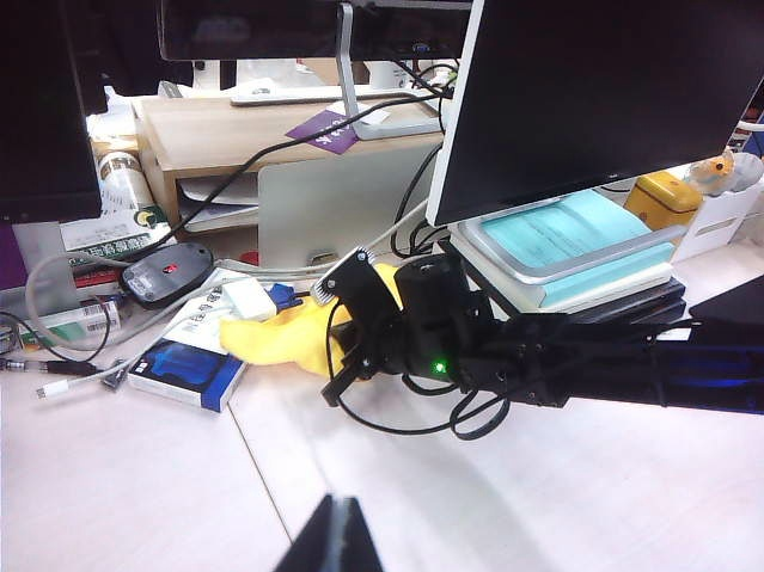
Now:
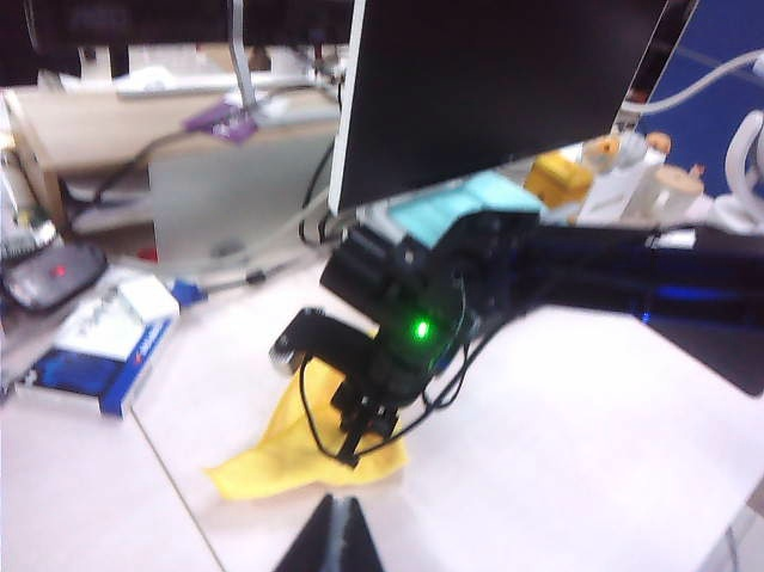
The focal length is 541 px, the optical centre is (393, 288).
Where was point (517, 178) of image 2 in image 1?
[616, 198]
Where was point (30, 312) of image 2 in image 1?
[144, 305]
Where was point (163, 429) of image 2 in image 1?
[256, 426]
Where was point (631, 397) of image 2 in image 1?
[736, 438]
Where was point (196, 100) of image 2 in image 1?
[301, 110]
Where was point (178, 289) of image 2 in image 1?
[276, 292]
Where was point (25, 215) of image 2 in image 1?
[144, 214]
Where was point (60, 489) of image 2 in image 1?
[162, 474]
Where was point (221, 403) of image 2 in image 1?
[311, 405]
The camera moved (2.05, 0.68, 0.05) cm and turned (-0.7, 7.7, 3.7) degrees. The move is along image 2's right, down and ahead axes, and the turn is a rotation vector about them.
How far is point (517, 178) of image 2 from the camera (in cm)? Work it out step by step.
Same point in image 1: (616, 198)
Lens distortion: small
Corrected for the turn = (616, 198) rotated by (0.7, -7.7, -3.7) degrees = (529, 184)
Parallax in x = 529 - 517 = 12 px
Pixels from centre = 529 - 393 = 136 px
Depth = (focal length * move right - pixels from centre * move ahead) / parallax = (541 * 2.05 - 136 * 0.05) / 12 = (1109.05 - 6.8) / 12 = 1102.25 / 12 = 91.9 cm
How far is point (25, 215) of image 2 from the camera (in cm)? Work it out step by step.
Same point in image 1: (144, 214)
Lens distortion: small
Corrected for the turn = (144, 214) rotated by (0.7, -7.7, -3.7) degrees = (44, 221)
Parallax in x = 44 - 25 = 19 px
Pixels from centre = 44 - 393 = -349 px
Depth = (focal length * move right - pixels from centre * move ahead) / parallax = (541 * 2.05 - (-349) * 0.05) / 19 = (1109.05 - (-17.45)) / 19 = 1126.5 / 19 = 59.3 cm
